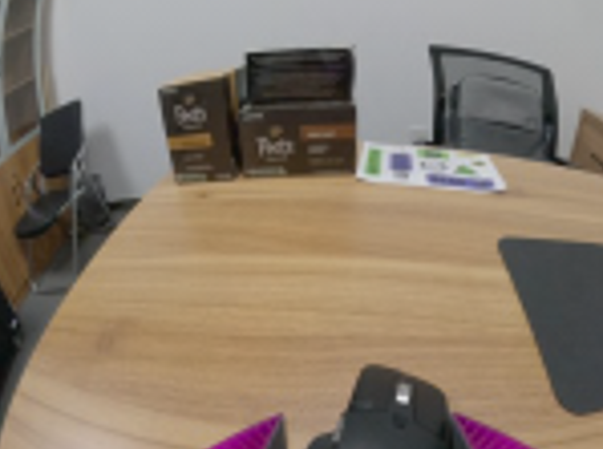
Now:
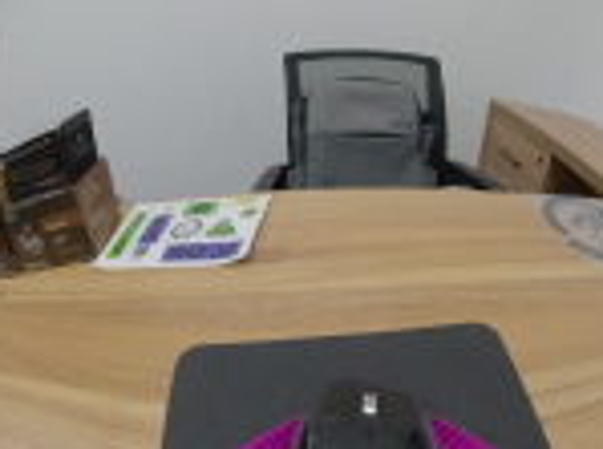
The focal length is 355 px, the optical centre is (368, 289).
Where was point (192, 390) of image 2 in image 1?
[521, 261]
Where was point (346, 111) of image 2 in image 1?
[488, 103]
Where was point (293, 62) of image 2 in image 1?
[437, 54]
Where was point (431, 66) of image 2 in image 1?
[544, 76]
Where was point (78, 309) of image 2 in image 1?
[362, 206]
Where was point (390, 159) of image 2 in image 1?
[522, 148]
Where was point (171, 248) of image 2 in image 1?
[431, 176]
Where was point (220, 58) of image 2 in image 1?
[337, 40]
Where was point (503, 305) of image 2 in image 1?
out of view
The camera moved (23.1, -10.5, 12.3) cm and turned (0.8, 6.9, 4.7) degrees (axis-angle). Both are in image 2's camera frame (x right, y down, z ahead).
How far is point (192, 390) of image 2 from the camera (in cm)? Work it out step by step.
Match in image 1: (521, 261)
Lens distortion: too large to triangulate
Depth by eye ≈ 21.9 cm
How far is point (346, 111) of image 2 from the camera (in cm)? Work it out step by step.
Match in image 1: (488, 103)
Lens distortion: too large to triangulate
Depth by eye ≈ 72.9 cm
